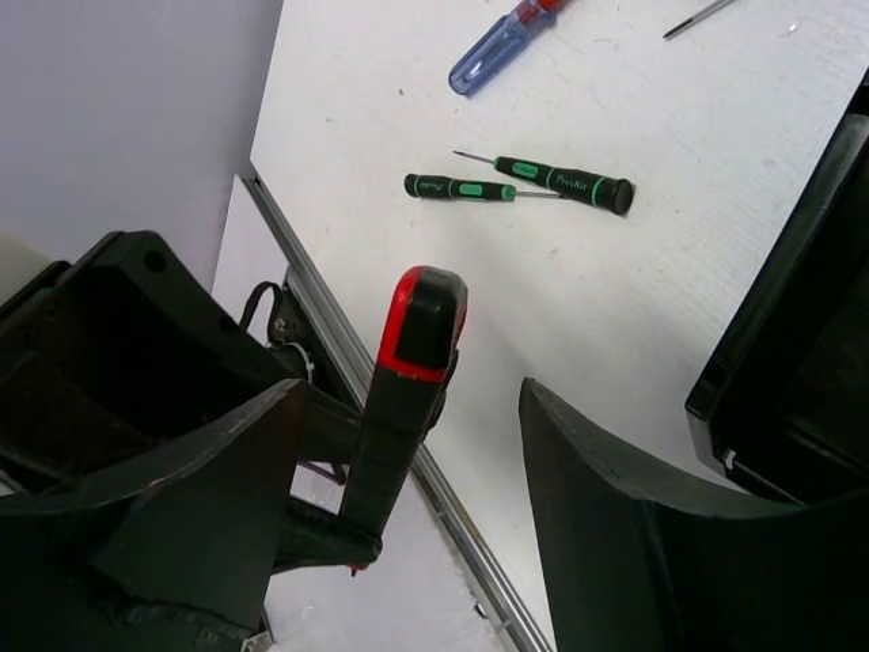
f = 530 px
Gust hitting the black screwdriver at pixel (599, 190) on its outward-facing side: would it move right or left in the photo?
Left
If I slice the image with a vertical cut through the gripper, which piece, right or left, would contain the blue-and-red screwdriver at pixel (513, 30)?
Right
